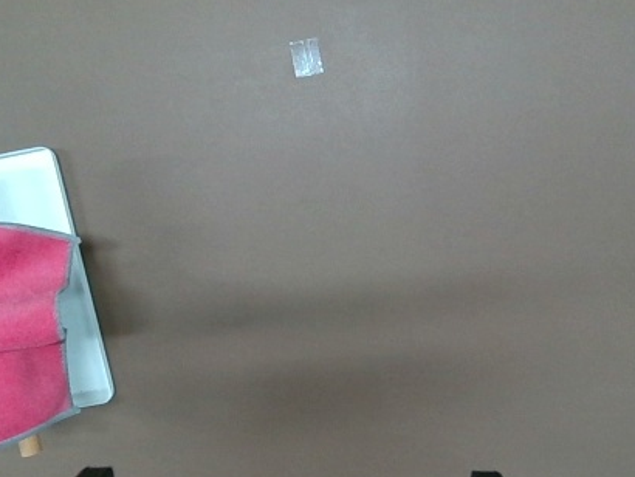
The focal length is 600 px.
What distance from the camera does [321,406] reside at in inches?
22.14

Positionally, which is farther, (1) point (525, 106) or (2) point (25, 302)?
(1) point (525, 106)

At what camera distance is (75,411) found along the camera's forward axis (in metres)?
0.500

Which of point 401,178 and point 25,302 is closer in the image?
point 25,302

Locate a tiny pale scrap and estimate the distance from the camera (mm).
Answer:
(308, 61), 526 mm

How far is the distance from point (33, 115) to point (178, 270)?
0.617ft

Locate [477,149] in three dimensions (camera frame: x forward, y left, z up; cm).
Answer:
(52.9, -14.2, 7.9)

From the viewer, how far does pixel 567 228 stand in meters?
0.534

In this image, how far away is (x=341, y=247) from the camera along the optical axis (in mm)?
544

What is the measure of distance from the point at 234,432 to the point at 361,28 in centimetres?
38.8

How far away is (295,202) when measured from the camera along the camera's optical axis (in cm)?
54.1

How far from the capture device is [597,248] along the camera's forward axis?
1.754ft

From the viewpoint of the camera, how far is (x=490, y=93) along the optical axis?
1.716 feet

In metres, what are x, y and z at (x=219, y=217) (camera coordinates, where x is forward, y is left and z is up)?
(0.546, 0.088, 0.019)

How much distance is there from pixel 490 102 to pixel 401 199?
11.3 cm

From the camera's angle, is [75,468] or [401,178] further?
[75,468]

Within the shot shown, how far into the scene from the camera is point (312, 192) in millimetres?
539

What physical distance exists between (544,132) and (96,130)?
1.301 ft
